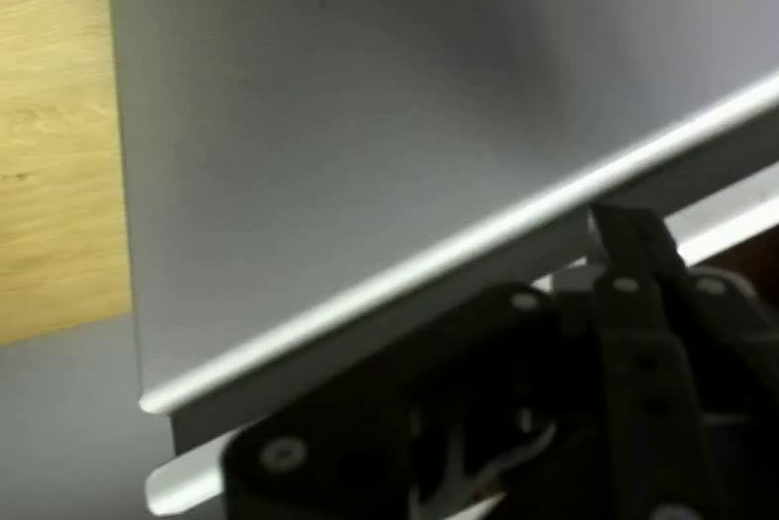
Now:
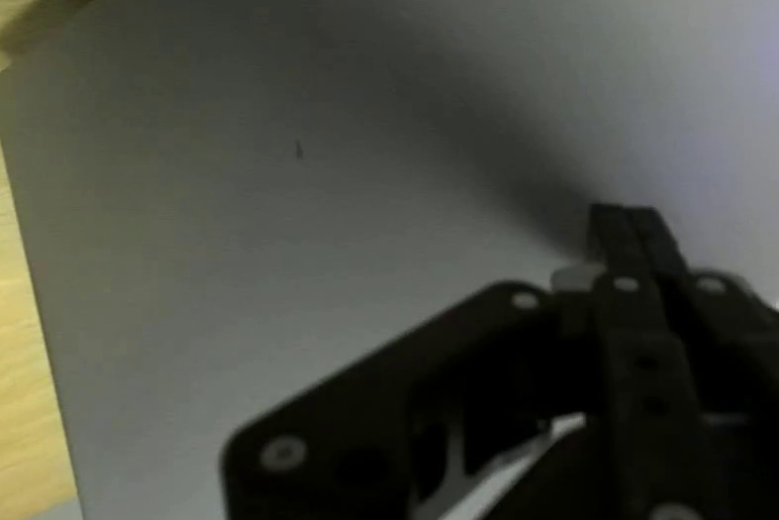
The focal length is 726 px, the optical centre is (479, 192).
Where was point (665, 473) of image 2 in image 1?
on the gripper
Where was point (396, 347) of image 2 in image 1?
on the gripper
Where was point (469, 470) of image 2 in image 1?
on the gripper
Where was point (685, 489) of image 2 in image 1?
on the gripper
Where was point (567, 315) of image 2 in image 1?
on the gripper
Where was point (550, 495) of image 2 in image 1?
on the gripper
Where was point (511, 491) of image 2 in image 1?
on the gripper
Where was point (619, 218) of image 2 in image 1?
on the gripper
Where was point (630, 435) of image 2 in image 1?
on the gripper
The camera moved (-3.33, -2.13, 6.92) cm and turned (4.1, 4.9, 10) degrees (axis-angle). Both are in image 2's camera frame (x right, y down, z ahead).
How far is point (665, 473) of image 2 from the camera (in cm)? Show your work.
Same point in image 1: it moves with the camera, so can't triangulate
Depth ≈ 7.8 cm
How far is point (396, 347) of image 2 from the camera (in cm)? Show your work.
Same point in image 1: it moves with the camera, so can't triangulate
Depth ≈ 11.1 cm
